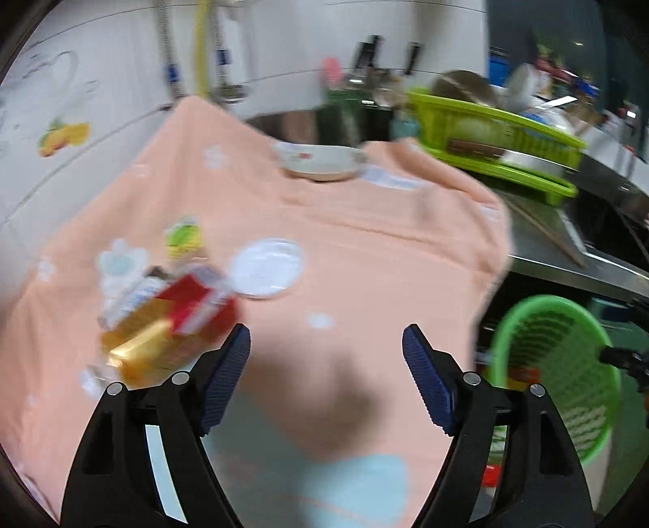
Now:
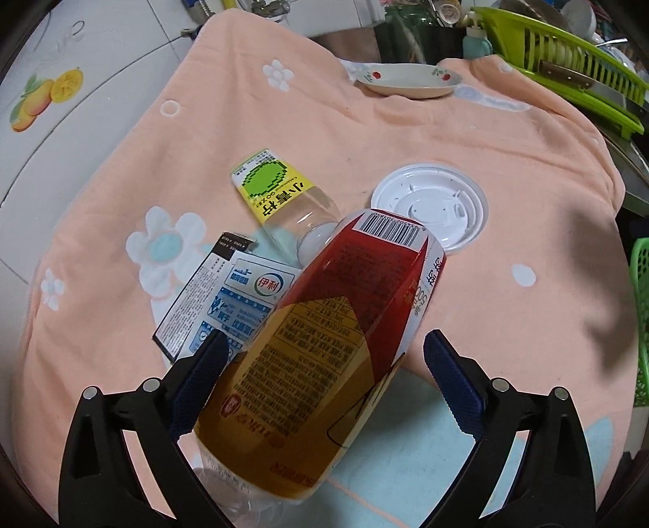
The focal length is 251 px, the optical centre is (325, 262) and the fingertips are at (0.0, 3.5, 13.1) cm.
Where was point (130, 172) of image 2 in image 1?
[109, 211]
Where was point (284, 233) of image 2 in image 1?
[180, 272]
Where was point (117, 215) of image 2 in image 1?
[96, 236]
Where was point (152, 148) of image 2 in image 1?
[124, 197]
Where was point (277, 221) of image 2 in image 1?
[177, 264]
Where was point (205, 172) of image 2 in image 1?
[154, 222]
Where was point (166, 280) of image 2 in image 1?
[117, 287]
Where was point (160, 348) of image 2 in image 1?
[102, 325]
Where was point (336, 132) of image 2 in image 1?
[244, 206]
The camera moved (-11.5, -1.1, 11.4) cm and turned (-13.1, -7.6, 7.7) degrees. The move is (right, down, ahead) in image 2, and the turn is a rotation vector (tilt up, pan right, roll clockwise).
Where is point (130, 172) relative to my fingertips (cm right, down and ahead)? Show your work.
Same point in image 1: (109, 211)
Lens distortion: too large to triangulate
Depth by eye ≈ 18.6 cm
Right of the camera ≈ -20.0 cm
Down from the camera ≈ -9.2 cm
Offset = (right, down, depth) - fingertips = (-20.0, -9.2, 18.6) - (0.0, 3.5, 13.1) = (-20.0, -12.7, 5.5) cm
Would closing now pinch that exact spot? no
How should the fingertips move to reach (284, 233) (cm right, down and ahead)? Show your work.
Same point in image 1: (180, 272)
Lens distortion: too large to triangulate
Depth by eye ≈ 17.6 cm
Right of the camera = (x - centre x) * depth / focal length = (284 - 325) * 17.6 / 251 = -2.9 cm
Down from the camera = (y - centre y) * depth / focal length = (233 - 262) * 17.6 / 251 = -2.0 cm
Offset = (right, down, depth) - fingertips = (-2.9, -2.0, 17.6) - (0.0, 3.5, 13.1) = (-2.9, -5.5, 4.5) cm
Would closing now pinch that exact spot? no
